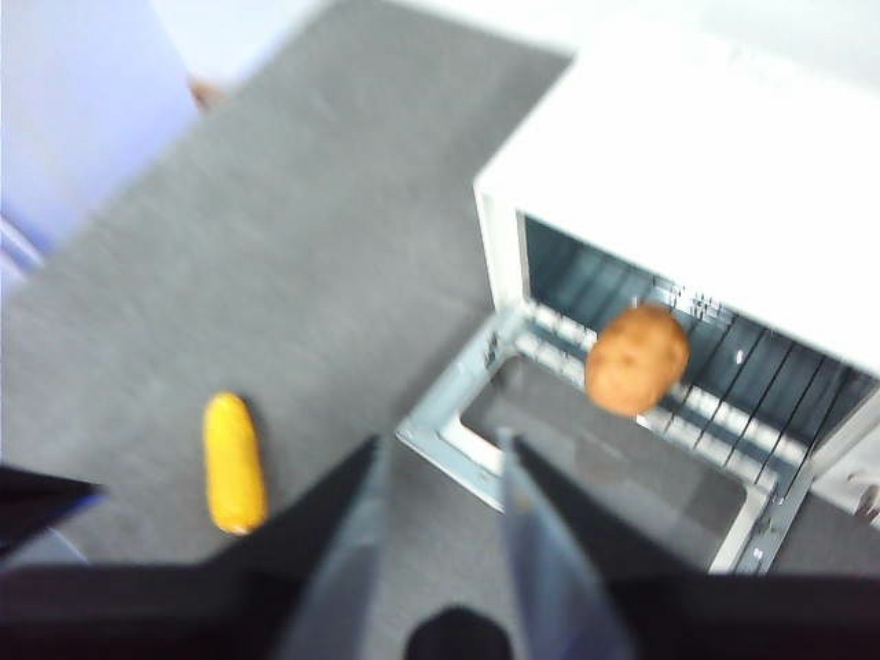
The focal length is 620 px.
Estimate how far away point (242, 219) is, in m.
0.742
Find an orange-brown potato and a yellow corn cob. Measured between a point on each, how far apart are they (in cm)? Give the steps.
Orange-brown potato: at (637, 360), depth ~ 42.7 cm
Yellow corn cob: at (237, 491), depth ~ 53.3 cm
Gap in the image plane ~ 33.3 cm
Depth gap = 53.3 - 42.7 = 10.6 cm
Total distance = sqrt(gap in the image plane**2 + depth gap**2) = sqrt(33.3**2 + 10.6**2) = 34.9 cm
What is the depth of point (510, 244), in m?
0.489
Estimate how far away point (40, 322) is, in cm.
70.2
